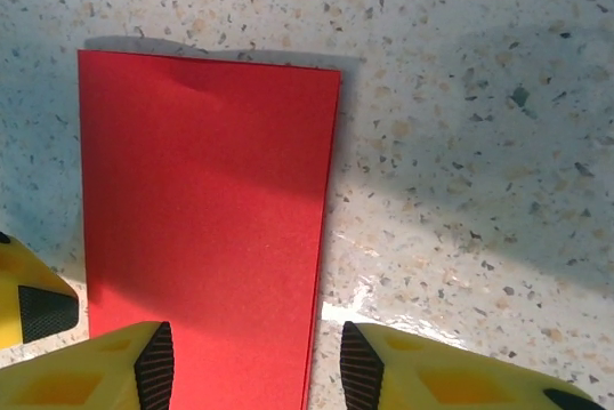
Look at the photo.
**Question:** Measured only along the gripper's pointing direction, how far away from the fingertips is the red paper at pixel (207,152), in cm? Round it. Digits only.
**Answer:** 6

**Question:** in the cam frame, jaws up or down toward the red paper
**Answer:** up

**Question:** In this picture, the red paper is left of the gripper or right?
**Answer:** left

